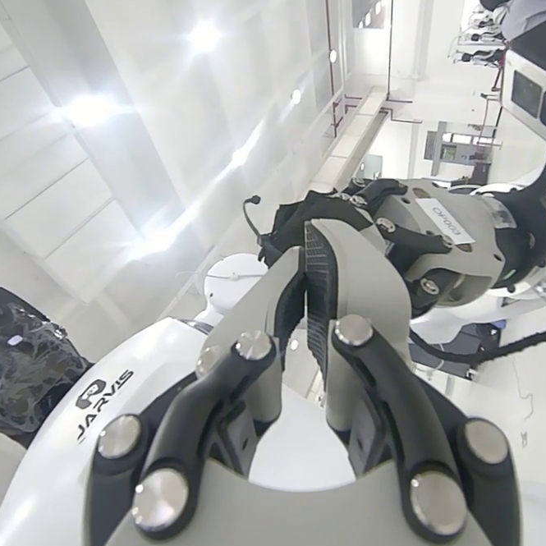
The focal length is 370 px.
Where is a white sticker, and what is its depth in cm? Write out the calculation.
Position in the image: (450, 228)
Edge pixels: (422, 198), (465, 244)
Size in pixels = √((465 − 422)² + (244 − 198)²) = 63 px
True size ≈ 3.4 cm
Depth = focal length × true size ÷ size in pixels = 370 × 3.4 ÷ 63 = 20.0 cm
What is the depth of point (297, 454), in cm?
34.9
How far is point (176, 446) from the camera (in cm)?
6.2
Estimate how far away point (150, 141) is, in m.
3.612
